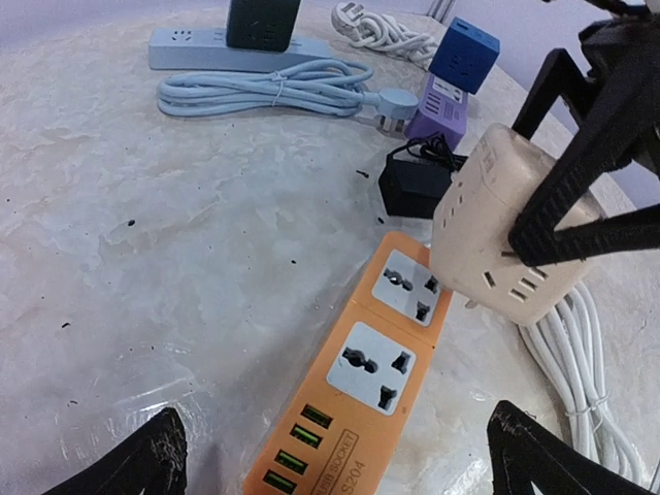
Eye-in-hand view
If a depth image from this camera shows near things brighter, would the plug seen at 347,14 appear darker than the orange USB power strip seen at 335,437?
yes
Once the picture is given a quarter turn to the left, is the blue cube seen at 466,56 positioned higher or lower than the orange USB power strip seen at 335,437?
higher
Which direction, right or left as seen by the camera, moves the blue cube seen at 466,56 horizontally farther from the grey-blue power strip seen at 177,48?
right
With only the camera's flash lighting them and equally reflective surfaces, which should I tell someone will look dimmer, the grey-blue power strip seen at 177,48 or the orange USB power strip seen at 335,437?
the grey-blue power strip
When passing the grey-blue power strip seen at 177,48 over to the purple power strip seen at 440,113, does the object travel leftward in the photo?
no
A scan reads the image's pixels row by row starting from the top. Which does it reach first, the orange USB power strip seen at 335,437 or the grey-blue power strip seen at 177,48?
the grey-blue power strip
